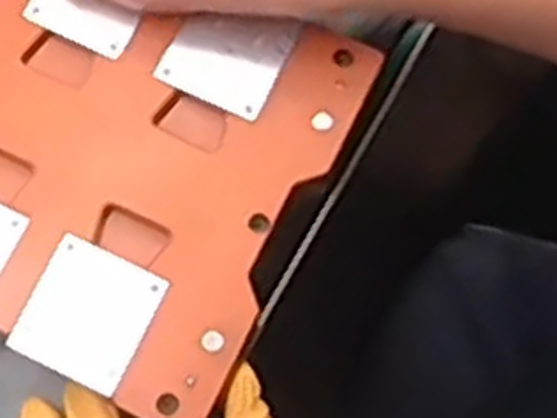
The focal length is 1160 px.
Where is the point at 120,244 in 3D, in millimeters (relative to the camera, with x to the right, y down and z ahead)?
(-60, 13, 441)

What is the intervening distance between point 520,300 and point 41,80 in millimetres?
302

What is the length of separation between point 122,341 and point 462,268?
0.27 m

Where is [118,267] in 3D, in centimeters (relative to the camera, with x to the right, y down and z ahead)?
(-6.0, 2.2, 43.8)

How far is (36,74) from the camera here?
1.502ft

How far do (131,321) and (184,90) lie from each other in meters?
0.09

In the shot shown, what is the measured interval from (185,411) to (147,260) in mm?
59

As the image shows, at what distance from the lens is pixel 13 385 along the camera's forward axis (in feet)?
1.53

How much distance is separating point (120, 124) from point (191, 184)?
0.04 metres

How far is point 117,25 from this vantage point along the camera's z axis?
0.46m

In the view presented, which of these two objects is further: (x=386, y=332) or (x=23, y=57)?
(x=386, y=332)

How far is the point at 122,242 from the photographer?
1.446 ft

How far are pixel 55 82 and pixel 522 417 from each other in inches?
12.44

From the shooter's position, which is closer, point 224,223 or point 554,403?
point 224,223

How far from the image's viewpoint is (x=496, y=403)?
0.63 metres

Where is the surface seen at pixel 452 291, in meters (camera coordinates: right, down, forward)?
(0.094, 0.045, 0.640)

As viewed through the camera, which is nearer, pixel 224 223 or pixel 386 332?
pixel 224 223

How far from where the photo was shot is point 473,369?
632mm

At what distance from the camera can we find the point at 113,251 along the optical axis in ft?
1.44

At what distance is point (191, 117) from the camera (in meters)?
0.46

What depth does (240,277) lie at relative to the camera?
0.44 meters
